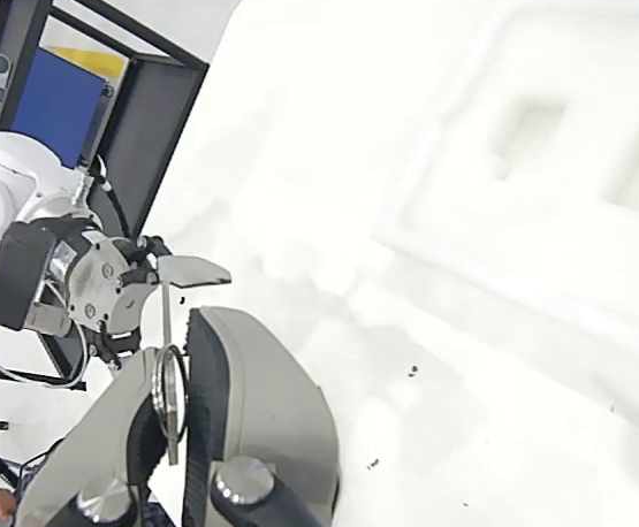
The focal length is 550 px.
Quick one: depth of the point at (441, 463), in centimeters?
42.1 cm
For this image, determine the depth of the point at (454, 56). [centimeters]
52.2 cm
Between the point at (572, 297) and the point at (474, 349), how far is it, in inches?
3.5 in
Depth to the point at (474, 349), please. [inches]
17.1 in
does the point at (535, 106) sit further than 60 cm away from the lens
no
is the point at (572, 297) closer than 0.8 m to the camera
yes
